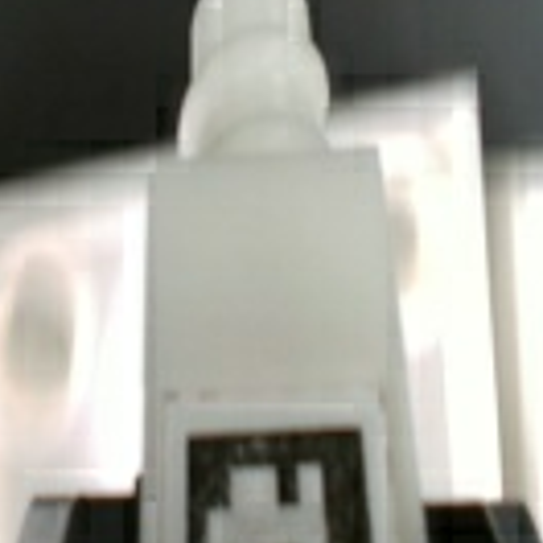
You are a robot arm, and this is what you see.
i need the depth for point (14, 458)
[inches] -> 8.4 inches
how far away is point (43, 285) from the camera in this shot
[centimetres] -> 21.0 centimetres
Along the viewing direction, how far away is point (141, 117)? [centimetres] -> 21.2 centimetres
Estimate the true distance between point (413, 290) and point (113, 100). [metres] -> 0.106 metres
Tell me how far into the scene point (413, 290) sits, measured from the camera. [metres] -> 0.221 metres
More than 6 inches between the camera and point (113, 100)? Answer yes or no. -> Yes
